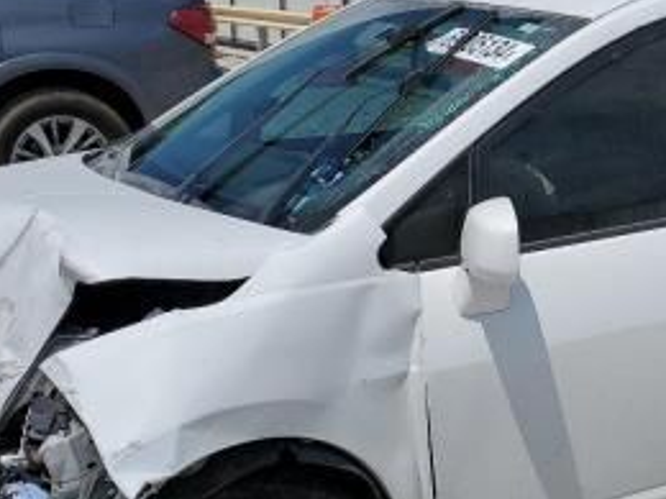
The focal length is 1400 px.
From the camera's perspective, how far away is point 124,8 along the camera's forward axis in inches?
341

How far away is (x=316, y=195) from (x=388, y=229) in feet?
0.78

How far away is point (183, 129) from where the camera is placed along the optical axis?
4.30 metres

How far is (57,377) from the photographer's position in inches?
120

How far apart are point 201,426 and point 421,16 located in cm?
158

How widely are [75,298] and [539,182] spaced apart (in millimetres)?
1128

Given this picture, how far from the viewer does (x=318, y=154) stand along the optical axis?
11.8ft

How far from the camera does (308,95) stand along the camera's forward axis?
156 inches

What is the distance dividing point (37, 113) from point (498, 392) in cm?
580

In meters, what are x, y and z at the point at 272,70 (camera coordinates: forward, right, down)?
(4.33, -0.18, -0.54)

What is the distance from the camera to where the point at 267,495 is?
314 cm

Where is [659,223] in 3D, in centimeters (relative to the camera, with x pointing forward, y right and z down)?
(352, 83, -7)

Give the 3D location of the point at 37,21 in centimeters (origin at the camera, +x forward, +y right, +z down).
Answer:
(848, -169, -131)

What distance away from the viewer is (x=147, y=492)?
2928 millimetres

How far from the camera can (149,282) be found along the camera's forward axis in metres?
3.22

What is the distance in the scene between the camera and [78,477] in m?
3.01
